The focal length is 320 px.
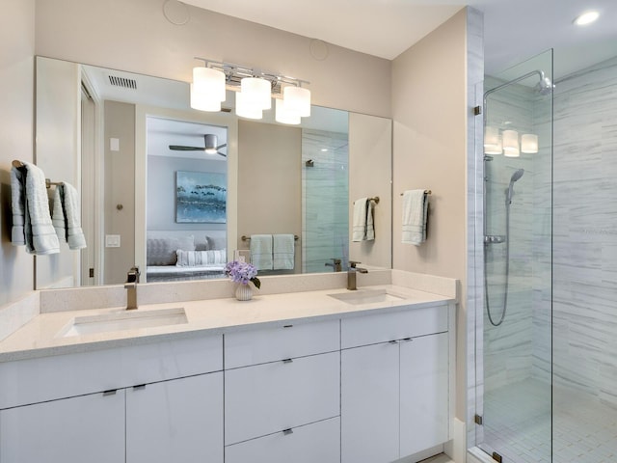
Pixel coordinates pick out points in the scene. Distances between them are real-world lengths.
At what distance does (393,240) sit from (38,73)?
7.33 ft

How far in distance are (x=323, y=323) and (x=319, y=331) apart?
0.13 ft

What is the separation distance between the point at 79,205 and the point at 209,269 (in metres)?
0.72

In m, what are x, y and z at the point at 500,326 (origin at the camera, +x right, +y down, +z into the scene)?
(1.18, 0.58, 1.97)

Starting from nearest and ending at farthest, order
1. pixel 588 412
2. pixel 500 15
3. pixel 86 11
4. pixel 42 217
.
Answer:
1. pixel 42 217
2. pixel 86 11
3. pixel 500 15
4. pixel 588 412

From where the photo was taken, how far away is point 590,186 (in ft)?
7.66

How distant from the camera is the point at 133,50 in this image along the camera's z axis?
167 cm

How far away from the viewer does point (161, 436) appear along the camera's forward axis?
4.01ft

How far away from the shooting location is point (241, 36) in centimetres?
192

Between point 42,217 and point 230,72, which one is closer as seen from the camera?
point 42,217

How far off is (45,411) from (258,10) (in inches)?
82.9

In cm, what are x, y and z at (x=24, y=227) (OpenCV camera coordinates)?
(-109, -2, 123)

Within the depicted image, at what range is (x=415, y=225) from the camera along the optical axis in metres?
2.03

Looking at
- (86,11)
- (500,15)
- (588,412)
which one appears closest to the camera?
(86,11)

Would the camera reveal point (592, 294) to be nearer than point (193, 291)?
No

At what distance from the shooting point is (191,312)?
1.56m

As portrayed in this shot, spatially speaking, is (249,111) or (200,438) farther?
(249,111)

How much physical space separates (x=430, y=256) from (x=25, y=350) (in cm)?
199

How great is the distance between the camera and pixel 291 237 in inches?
82.3

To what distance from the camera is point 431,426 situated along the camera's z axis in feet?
5.85

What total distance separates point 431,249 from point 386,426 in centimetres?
105

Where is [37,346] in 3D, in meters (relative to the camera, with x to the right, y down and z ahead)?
(-0.91, 0.39, 1.07)

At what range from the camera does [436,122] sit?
1.99 metres
